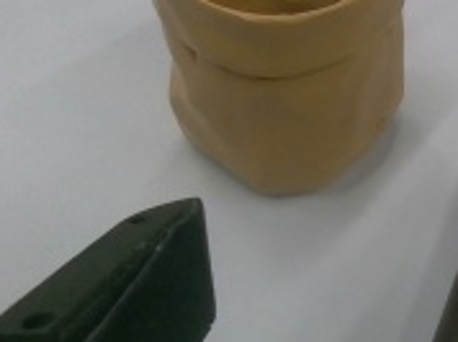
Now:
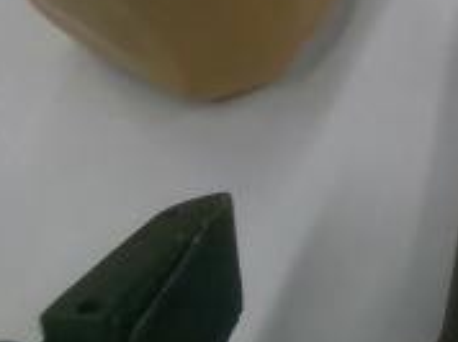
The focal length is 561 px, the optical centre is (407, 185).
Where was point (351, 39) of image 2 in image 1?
[382, 173]
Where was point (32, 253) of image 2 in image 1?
hidden
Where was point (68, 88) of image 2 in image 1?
[170, 168]
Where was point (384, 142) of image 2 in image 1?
[394, 249]
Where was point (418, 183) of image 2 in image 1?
[414, 283]
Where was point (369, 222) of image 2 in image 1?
[371, 304]
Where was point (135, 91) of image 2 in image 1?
[217, 179]
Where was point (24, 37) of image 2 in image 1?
[149, 129]
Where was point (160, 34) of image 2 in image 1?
[258, 136]
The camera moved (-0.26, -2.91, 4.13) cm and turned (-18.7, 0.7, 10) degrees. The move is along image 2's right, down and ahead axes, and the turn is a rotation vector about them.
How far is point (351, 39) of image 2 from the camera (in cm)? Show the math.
Match in image 1: (382, 173)
Lens distortion: small
Without the rotation = (382, 173) rotated by (18.7, -0.7, -10) degrees = (355, -12)
Parallax in y = -12 - 39 = -51 px
Pixels from centre = -12 - 185 = -197 px
Depth = (focal length × move down - pixels from centre × move ahead) / parallax = (561 × (-2.91) - (-197) × 4.13) / (-51) = (-1632.51 - (-813.61)) / (-51) = -818.9 / (-51) = 16.1 cm
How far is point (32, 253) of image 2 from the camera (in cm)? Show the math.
Match in image 1: hidden, so can't triangulate
Depth ≈ 13.3 cm
